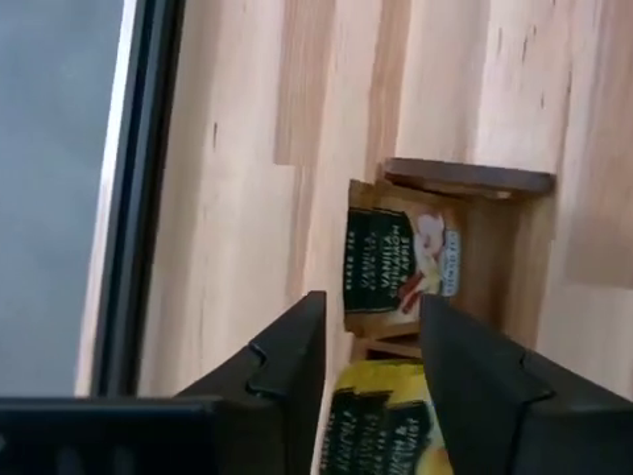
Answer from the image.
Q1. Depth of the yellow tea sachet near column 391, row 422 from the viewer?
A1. 175 millimetres

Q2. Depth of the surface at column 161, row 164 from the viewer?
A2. 266 millimetres

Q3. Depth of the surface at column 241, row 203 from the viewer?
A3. 257 millimetres

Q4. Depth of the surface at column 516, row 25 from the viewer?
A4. 227 millimetres

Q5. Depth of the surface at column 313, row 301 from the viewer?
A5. 97 millimetres

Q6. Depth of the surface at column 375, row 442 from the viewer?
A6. 175 millimetres

